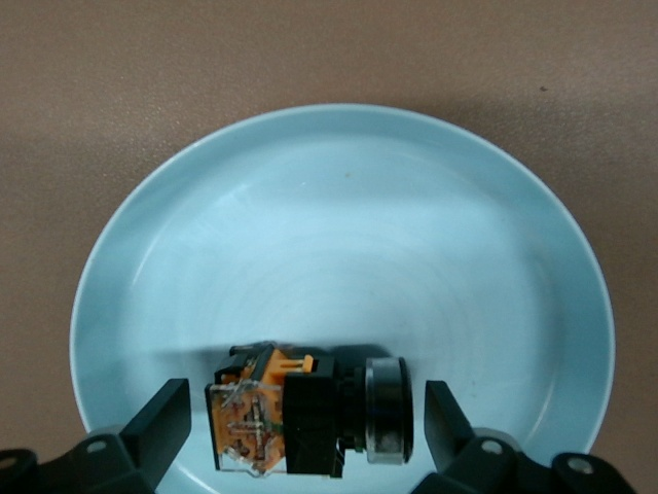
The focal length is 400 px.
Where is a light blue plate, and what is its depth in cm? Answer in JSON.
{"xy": [327, 225], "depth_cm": 13.8}
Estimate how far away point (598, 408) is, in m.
0.136
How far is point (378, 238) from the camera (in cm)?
13.9
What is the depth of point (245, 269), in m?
0.143
